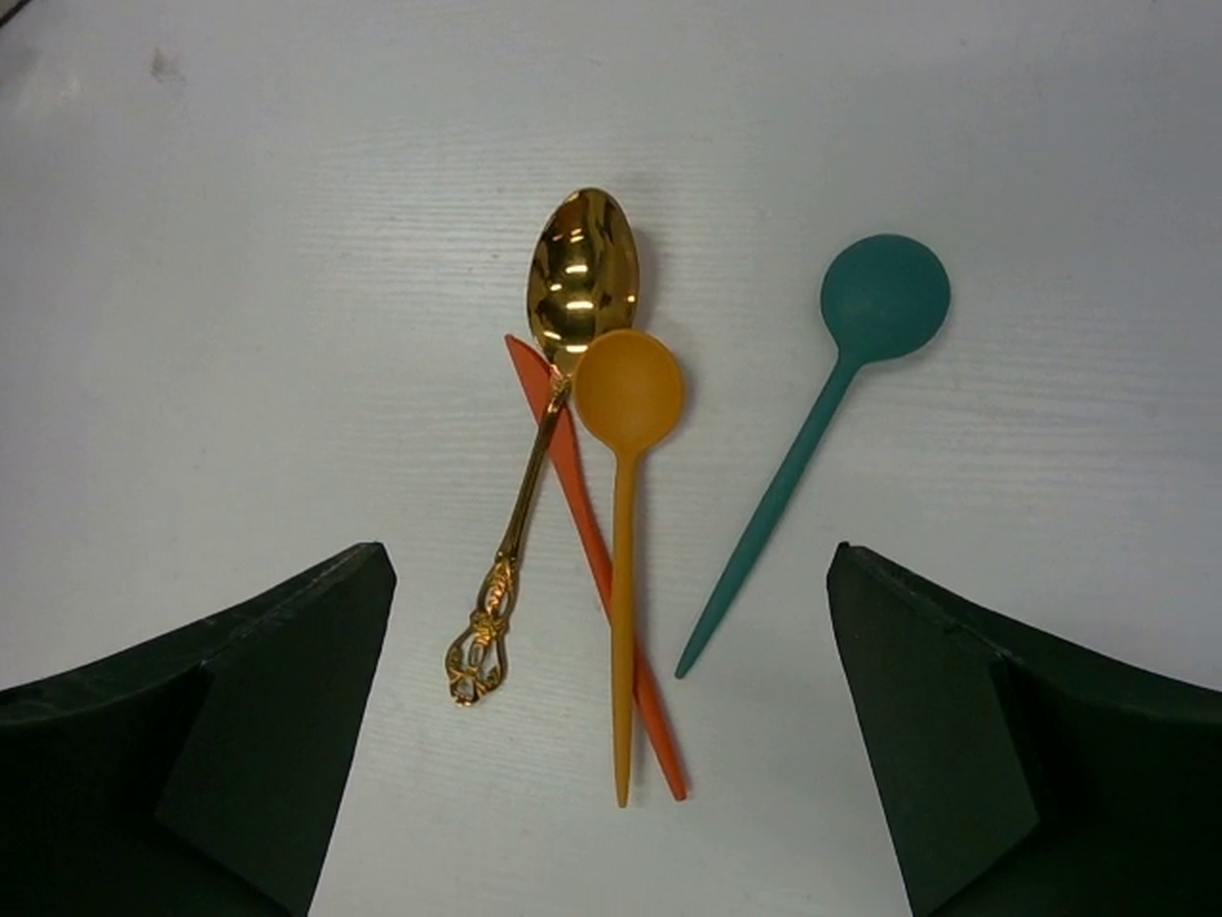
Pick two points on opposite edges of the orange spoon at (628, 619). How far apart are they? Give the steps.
Real size: about 17.4 cm
Edges: (628, 329), (628, 799)
Apparent size = 799 - 329 = 470 px
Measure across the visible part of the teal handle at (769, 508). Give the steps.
Real size: about 12.9 cm
Edges: (680, 677), (848, 361)
Apparent size = sqrt((848 - 680)^2 + (677 - 361)^2) = 358 px
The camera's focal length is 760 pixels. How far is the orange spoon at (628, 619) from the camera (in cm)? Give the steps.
Depth = focal length * real size / apparent size = 760 * 17.4 / 470 = 28.1 cm
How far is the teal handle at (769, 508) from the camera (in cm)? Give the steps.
Depth = focal length * real size / apparent size = 760 * 12.9 / 358 = 27.4 cm
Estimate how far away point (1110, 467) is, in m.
0.242
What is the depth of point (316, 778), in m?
0.112
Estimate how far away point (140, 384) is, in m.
0.340
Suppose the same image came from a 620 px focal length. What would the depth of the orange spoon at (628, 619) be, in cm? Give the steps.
Depth = focal length * real size / apparent size = 620 * 17.4 / 470 = 23.0 cm
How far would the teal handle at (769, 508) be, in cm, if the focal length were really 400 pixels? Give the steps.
Depth = focal length * real size / apparent size = 400 * 12.9 / 358 = 14.4 cm
